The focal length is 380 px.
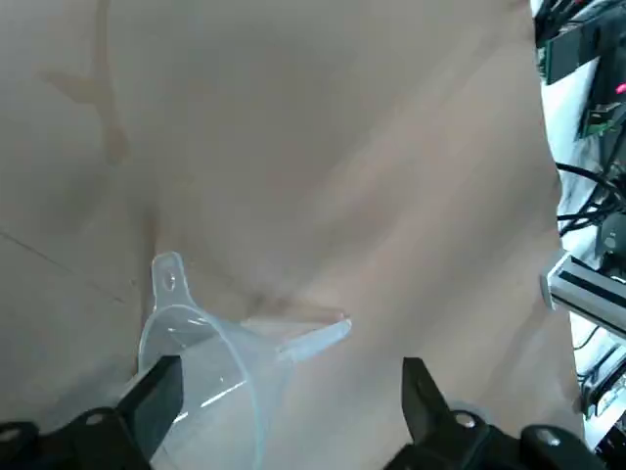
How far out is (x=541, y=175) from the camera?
0.336m

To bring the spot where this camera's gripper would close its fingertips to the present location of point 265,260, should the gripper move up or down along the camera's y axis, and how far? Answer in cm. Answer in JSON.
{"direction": "up", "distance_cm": 3.9}

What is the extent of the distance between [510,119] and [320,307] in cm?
19.7

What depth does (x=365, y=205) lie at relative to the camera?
0.770 ft

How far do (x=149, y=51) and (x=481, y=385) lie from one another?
0.474m

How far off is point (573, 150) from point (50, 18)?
1.332 ft

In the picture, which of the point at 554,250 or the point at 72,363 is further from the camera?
the point at 554,250

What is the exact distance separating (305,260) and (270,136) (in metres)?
0.078

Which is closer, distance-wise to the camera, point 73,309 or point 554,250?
point 73,309

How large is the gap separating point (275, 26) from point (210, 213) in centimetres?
8.9

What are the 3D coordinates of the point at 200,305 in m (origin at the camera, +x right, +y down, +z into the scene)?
(-0.060, 0.034, 0.199)

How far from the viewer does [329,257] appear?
0.235 m

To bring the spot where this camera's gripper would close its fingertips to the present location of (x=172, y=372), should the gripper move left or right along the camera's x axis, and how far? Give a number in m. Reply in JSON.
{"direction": "left", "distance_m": 0.041}

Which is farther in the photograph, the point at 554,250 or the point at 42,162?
the point at 554,250

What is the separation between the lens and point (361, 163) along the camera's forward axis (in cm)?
22.0

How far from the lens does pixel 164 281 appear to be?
0.600 feet

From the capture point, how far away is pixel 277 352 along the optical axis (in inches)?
9.36

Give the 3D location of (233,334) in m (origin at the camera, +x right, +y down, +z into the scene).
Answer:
(-0.046, 0.053, 0.212)

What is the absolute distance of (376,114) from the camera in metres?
0.212

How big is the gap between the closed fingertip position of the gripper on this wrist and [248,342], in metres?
0.073

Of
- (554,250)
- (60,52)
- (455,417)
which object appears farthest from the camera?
(554,250)

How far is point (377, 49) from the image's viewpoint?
0.196m

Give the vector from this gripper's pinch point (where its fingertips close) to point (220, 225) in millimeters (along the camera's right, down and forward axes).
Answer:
(-38, -58, 31)

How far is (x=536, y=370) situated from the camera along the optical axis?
544 mm

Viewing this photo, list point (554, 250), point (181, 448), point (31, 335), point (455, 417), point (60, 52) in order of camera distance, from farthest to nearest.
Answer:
1. point (554, 250)
2. point (181, 448)
3. point (31, 335)
4. point (60, 52)
5. point (455, 417)

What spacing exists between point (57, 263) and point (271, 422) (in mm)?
180

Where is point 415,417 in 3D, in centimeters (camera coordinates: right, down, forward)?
(3.1, 5.5, 11.8)
